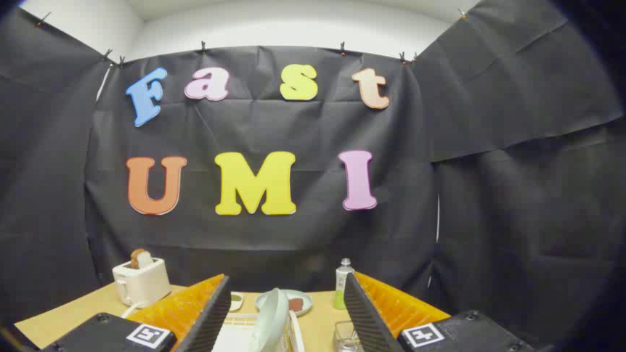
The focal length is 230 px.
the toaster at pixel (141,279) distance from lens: 49.9 centimeters
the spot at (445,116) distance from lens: 95.1 centimeters
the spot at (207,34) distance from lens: 107.2 centimeters
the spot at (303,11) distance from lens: 119.3 centimeters
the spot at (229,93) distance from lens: 100.1 centimeters
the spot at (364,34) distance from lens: 121.1 centimeters
